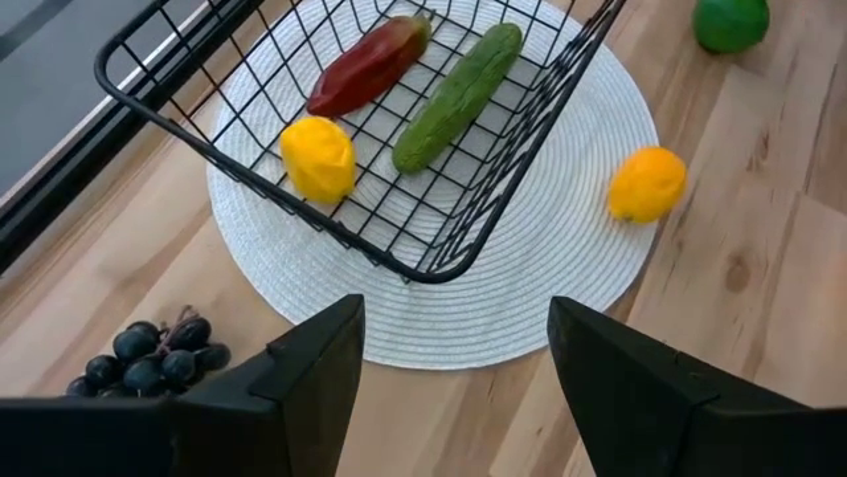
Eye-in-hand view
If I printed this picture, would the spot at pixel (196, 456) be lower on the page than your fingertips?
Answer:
yes
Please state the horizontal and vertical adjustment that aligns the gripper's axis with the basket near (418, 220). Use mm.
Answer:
17 mm left / 42 mm down
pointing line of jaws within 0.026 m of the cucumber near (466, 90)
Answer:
no
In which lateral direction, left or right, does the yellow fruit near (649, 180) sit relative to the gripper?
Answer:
right
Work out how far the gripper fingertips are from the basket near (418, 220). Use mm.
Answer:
224 mm
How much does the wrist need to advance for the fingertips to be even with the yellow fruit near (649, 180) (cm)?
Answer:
21 cm
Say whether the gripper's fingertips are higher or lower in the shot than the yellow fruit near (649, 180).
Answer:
lower
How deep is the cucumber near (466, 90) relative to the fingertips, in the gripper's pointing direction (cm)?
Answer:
25 cm
